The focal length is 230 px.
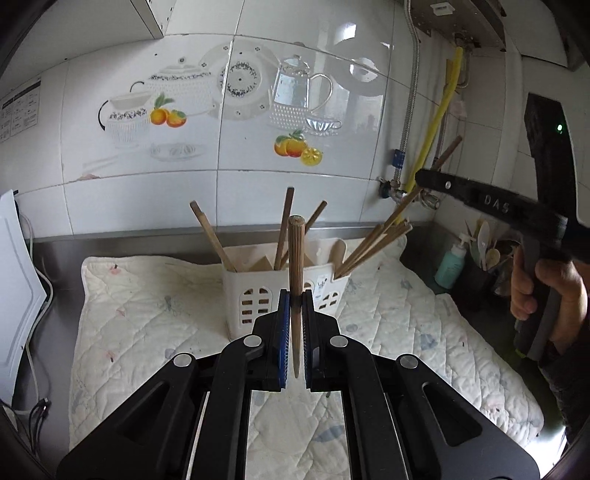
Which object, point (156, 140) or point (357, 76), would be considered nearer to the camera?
point (156, 140)

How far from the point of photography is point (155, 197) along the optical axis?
34.8 centimetres

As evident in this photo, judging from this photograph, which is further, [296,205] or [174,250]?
[296,205]

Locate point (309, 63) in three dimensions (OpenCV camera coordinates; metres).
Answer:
(0.023, -0.322, 0.327)

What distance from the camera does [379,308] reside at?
437mm

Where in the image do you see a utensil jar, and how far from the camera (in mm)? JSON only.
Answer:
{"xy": [485, 278], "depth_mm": 428}

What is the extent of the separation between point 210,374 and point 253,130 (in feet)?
1.250

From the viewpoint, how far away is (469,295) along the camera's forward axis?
1.543 ft

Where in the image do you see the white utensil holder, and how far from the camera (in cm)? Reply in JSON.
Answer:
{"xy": [254, 292], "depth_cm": 28.0}

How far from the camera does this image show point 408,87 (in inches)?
16.15

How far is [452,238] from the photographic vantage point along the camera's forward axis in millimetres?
588

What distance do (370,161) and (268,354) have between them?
48.8cm

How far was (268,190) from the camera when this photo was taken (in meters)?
0.427

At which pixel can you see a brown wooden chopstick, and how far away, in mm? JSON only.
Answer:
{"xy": [296, 259], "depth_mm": 112}

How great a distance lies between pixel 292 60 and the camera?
1.035 feet

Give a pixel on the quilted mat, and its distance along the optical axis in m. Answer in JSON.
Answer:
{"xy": [148, 295], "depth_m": 0.357}

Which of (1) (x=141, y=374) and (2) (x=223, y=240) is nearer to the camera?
(1) (x=141, y=374)

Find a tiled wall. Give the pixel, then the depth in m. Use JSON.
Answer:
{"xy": [240, 122], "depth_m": 0.345}

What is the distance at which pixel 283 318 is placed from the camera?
3.80 inches

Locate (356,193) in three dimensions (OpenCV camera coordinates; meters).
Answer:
(0.137, -0.103, 0.505)

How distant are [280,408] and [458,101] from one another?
80.8 cm

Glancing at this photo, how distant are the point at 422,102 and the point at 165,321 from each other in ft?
2.439
